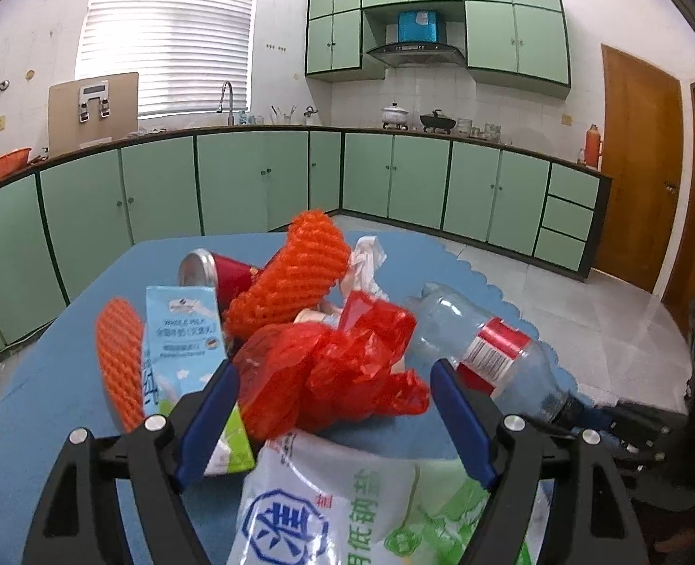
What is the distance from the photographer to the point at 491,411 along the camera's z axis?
0.08 m

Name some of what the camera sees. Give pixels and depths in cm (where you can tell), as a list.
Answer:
- red can [209, 272]: 19.1 cm
- blue mat [45, 383]
- milk carton [184, 335]: 15.1 cm
- crumpled red plastic bag [329, 368]: 12.2 cm

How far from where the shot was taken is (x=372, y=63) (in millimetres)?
2118

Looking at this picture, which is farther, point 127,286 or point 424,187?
point 424,187

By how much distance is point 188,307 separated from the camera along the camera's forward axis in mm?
162

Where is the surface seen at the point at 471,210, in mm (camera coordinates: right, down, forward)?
(886, -512, 1936)

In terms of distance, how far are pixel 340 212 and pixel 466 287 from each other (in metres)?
2.35

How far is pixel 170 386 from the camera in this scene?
5.10 inches

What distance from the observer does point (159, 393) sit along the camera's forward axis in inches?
4.87

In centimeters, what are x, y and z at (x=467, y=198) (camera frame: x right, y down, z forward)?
(85.2, -59.4, 192.0)

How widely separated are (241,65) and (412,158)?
5.127ft

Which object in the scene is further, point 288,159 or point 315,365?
point 288,159

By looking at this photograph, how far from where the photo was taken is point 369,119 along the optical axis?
2.62 m

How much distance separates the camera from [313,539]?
0.281ft

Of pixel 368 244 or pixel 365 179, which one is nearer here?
pixel 368 244

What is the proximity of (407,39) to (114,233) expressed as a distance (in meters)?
2.51

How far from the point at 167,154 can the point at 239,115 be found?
102.3 centimetres

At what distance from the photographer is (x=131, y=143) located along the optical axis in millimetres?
995
